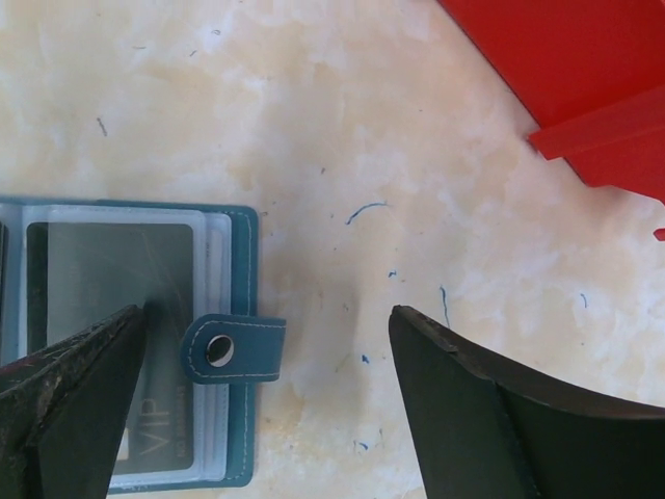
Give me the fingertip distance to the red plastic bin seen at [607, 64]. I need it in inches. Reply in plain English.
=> The distance from the fingertips to the red plastic bin seen at [607, 64] is 5.4in.
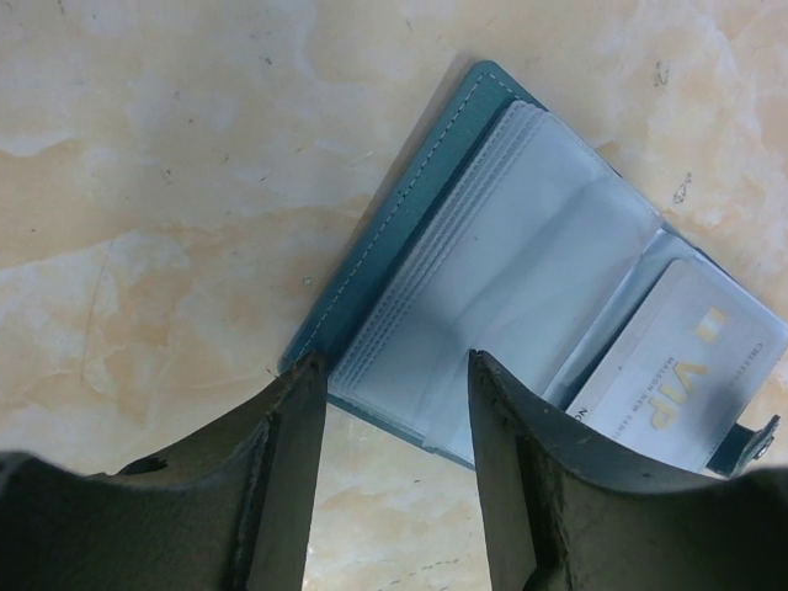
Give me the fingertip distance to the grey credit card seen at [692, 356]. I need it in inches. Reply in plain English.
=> The distance from the fingertips to the grey credit card seen at [692, 356] is 4.1in.
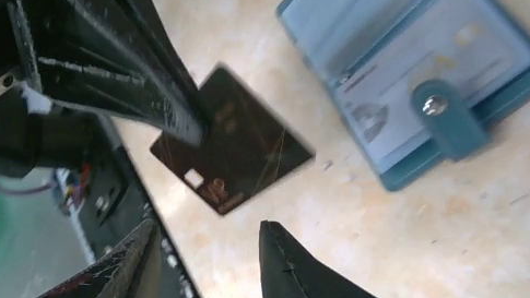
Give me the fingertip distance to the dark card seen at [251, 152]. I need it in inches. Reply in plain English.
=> The distance from the fingertips to the dark card seen at [251, 152] is 2.8in.
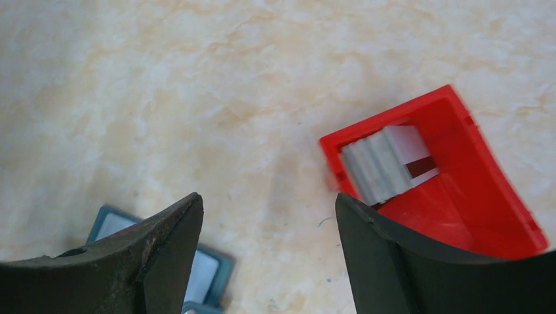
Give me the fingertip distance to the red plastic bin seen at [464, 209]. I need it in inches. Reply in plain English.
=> The distance from the fingertips to the red plastic bin seen at [464, 209] is 8.6in.
